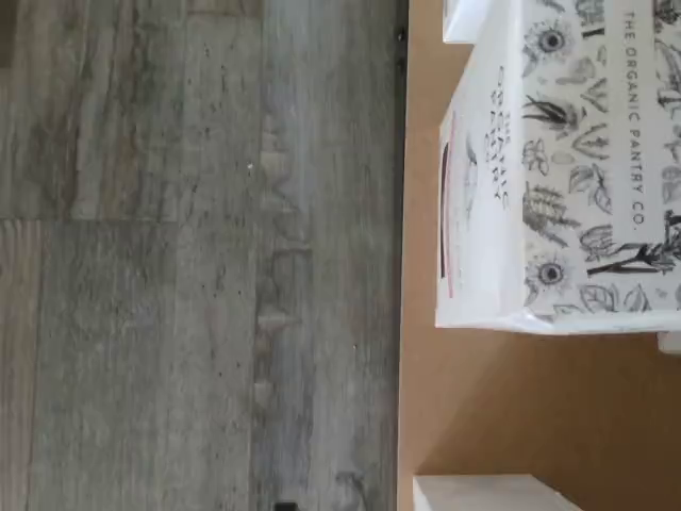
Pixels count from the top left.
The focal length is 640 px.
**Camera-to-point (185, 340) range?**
About 0.430 meters.

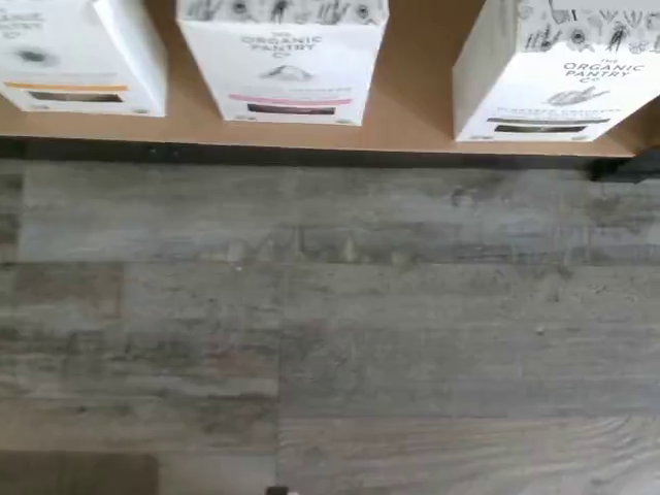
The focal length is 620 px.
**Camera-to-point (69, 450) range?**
About 0.566 meters.

